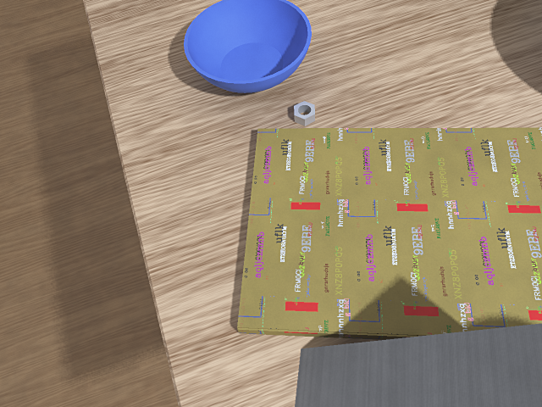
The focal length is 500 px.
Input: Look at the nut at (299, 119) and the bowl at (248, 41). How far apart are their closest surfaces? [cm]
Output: 2.1
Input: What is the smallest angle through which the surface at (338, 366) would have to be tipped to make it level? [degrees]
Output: 40
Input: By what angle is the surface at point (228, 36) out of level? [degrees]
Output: 45
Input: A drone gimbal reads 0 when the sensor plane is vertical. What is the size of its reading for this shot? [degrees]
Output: 59
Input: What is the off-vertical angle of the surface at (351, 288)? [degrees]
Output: 90
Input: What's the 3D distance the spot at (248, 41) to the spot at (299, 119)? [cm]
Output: 10.1
